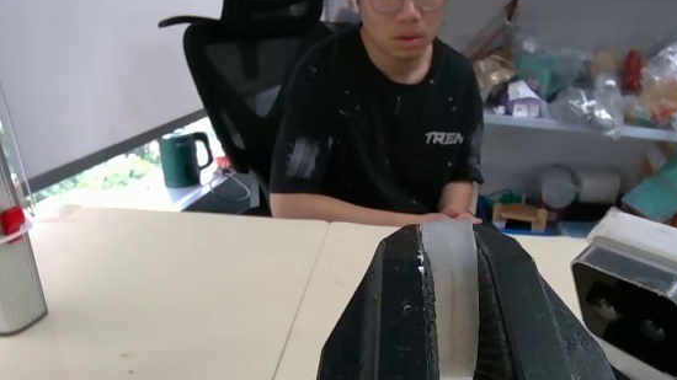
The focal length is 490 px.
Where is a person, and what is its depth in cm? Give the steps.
Position in the image: (388, 118)
Edges: (298, 67), (472, 67)
Apparent span = 472 - 298 = 174 px
Real span ≈ 34.8 cm
Distance = focal length · real span / apparent span = 490 · 34.8 / 174 = 98.0 cm
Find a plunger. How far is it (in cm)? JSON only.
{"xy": [451, 315], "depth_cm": 8.4}
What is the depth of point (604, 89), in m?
1.420
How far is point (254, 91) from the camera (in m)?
1.071
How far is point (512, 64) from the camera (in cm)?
147.8
